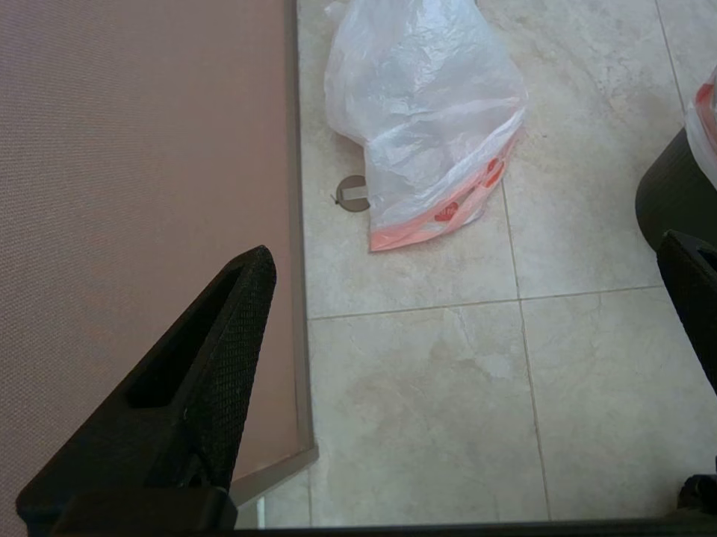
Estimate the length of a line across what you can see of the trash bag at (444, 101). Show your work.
True span ~ 26.2 cm
Opposite edges: (344, 135), (521, 76)
Apparent span = sqrt((521 - 344)**2 + (135 - 76)**2) = 187 px
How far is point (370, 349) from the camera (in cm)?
65.7
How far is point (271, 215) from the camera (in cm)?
57.6
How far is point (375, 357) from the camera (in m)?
0.654
